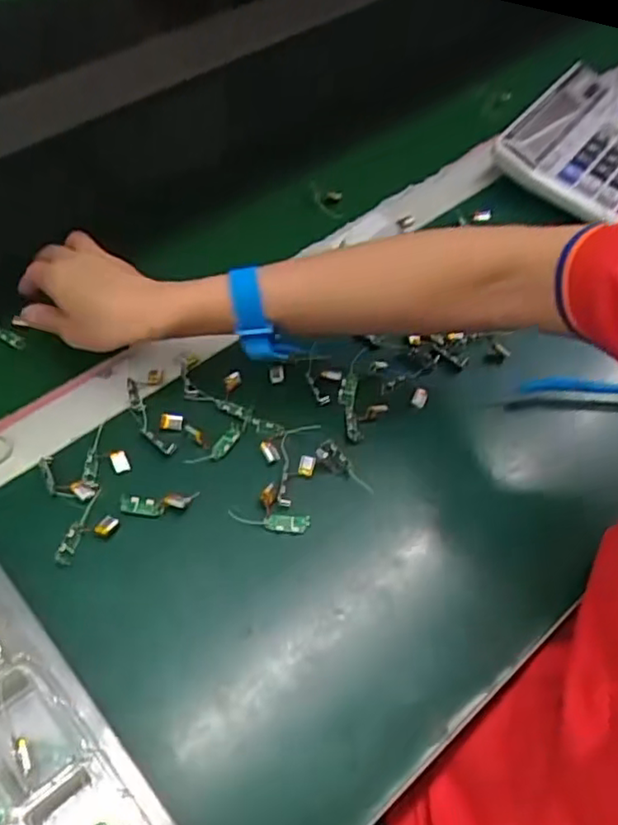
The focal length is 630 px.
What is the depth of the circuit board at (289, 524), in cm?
41.8
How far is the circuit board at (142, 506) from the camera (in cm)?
42.4
